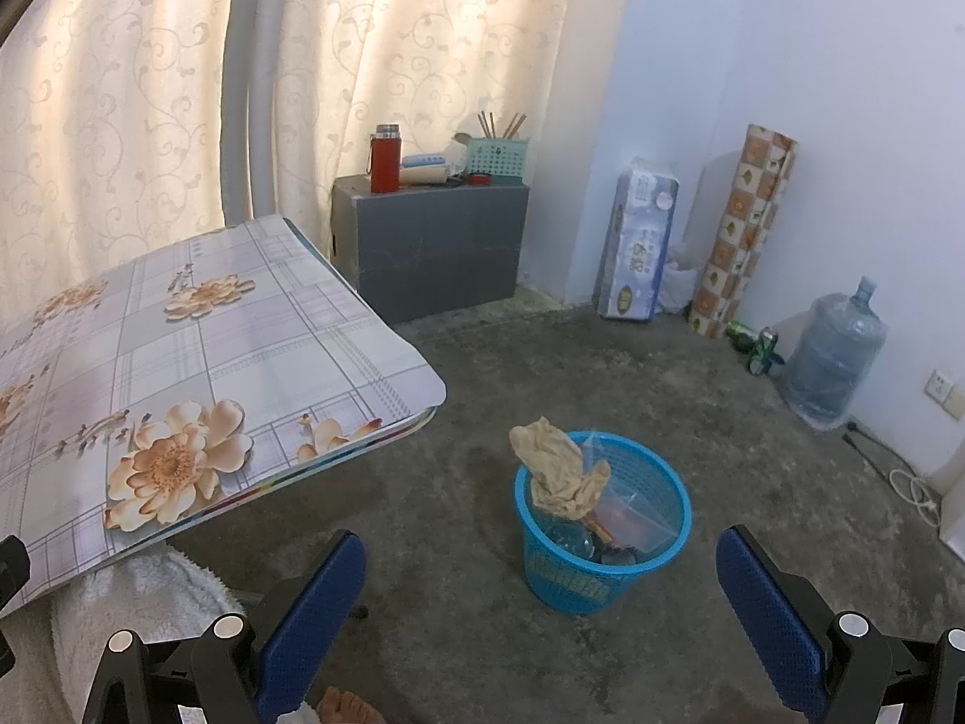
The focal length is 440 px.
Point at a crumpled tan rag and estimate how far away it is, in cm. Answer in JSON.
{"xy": [560, 466], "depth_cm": 55.2}
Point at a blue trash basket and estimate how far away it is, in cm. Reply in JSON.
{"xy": [601, 573], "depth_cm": 45.2}
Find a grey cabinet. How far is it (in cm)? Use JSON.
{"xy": [434, 247], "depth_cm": 105.9}
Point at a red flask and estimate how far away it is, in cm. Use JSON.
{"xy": [385, 158], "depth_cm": 86.5}
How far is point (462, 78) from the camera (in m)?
1.03
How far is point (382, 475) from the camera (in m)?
0.74
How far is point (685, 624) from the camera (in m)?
0.61
